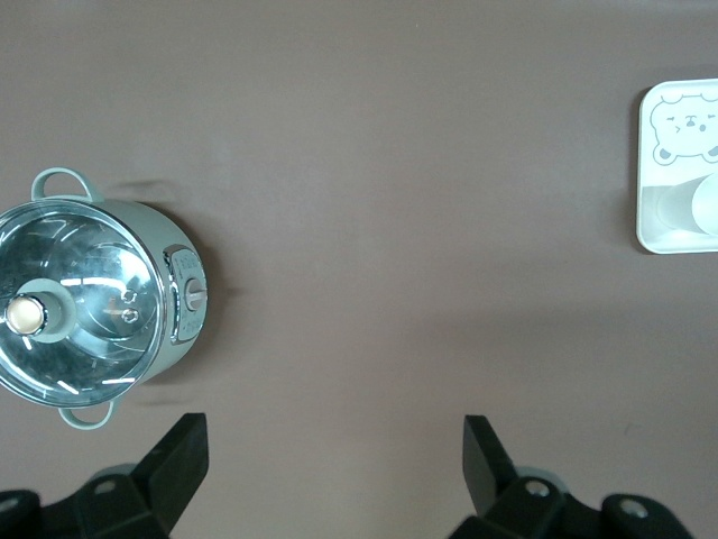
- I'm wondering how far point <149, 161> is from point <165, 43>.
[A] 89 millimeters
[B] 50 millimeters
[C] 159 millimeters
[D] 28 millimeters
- C
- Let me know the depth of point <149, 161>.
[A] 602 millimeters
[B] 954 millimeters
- A
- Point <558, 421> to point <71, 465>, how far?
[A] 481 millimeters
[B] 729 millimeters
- B
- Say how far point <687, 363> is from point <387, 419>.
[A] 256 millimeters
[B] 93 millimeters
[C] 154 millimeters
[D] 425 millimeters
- D
